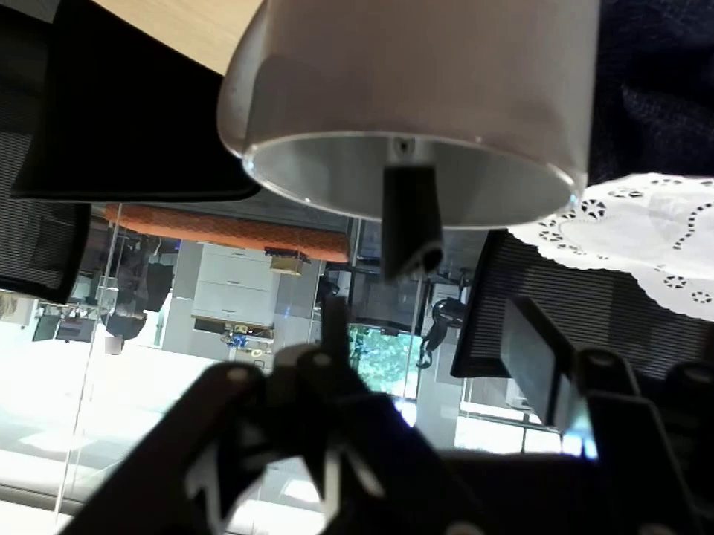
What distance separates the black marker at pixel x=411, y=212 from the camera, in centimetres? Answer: 13.6 centimetres
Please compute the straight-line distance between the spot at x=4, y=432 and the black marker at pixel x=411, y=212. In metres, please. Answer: 5.423 metres
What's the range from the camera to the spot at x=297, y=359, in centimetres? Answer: 12.6 centimetres
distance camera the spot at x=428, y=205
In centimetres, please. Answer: 13.7 centimetres
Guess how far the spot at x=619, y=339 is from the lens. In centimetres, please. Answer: 106.5 centimetres
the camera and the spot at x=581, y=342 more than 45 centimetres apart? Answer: yes
